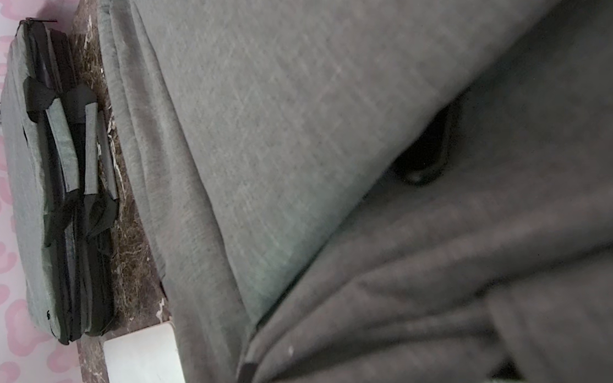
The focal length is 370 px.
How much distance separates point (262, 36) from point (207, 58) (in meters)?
0.033

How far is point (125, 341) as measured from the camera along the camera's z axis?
40.4 cm

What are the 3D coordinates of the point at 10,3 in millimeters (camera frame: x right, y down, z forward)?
(-413, -244, 455)

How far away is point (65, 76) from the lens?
17.34 inches

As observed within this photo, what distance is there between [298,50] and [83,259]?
1.495ft

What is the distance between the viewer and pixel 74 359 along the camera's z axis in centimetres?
65.3

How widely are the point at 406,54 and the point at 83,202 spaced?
455 mm

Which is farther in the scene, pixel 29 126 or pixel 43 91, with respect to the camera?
pixel 29 126

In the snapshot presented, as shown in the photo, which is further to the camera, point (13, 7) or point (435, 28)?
point (13, 7)

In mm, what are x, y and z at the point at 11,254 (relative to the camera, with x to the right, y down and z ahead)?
(-546, 109, 623)

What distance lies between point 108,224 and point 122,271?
5.6cm

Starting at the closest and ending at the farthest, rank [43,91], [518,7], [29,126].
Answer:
[518,7]
[43,91]
[29,126]

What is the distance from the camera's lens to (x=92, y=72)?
433 mm

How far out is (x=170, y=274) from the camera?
0.141 meters

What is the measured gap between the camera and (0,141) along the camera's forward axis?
65.1 cm

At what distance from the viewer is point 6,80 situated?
0.521 metres

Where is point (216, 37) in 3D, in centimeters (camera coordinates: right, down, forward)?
(-2.9, -4.6, 11.2)

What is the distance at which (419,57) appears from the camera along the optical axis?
6.2 cm

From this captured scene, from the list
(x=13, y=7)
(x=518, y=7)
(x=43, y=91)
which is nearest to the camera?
(x=518, y=7)

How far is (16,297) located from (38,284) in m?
0.223

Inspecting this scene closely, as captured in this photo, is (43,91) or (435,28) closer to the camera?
(435,28)

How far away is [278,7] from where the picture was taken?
0.287 ft

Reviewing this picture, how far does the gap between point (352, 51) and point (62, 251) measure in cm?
47.6
